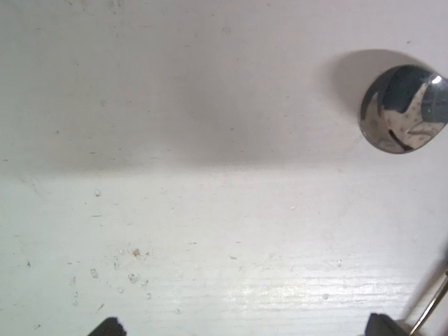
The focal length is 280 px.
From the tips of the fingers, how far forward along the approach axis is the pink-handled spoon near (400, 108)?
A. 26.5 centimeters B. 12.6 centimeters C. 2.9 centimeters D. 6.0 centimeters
D. 6.0 centimeters
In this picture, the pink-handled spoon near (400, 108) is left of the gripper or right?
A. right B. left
A. right
